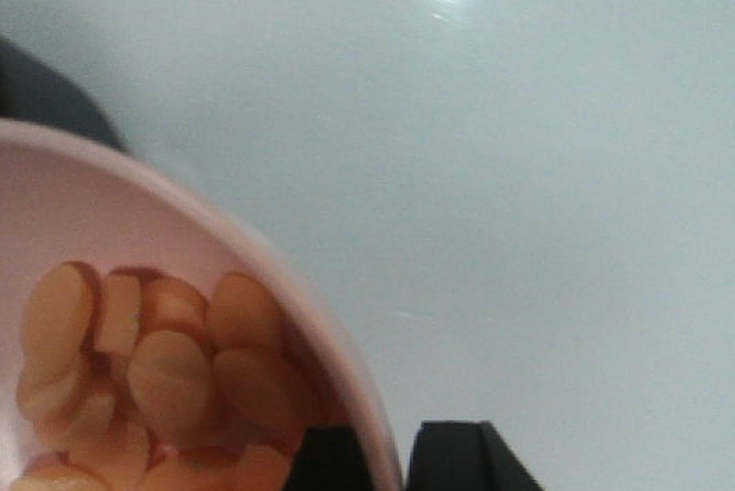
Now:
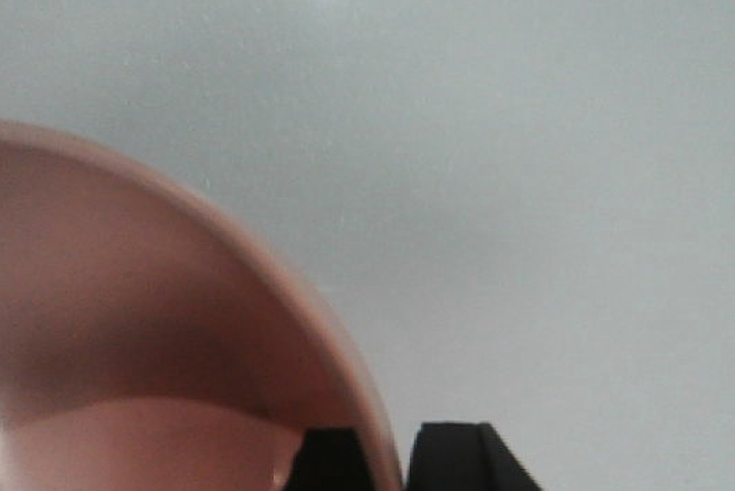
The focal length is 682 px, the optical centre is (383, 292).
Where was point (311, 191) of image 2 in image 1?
[508, 207]
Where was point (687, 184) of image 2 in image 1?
out of view
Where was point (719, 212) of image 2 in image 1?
out of view
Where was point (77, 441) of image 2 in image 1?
hidden
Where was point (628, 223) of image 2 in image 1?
out of view
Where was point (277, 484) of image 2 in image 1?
out of view
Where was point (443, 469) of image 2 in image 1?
on the gripper
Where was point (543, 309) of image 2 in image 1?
out of view
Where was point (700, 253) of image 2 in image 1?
out of view
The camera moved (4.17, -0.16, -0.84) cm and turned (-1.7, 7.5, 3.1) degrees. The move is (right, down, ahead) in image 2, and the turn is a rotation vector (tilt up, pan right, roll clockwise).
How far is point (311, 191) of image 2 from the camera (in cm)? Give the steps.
Same point in image 1: (508, 207)
Lens distortion: small
Corrected for the turn = (508, 207) rotated by (1.7, -7.5, -3.1) degrees = (413, 184)
Shift in x = 413 − 311 = 102 px
Pixels from centre = 413 − 383 = 30 px
Depth = (focal length × move right − pixels from centre × move ahead) ÷ shift = (682 × 4.17 − 30 × (-0.84)) ÷ 102 = (2843.94 − (-25.2)) ÷ 102 = 2869.14 ÷ 102 = 28.1 cm
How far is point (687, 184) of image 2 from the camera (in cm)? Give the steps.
Same point in image 1: out of view, so can't triangulate
Depth ≈ 28.6 cm
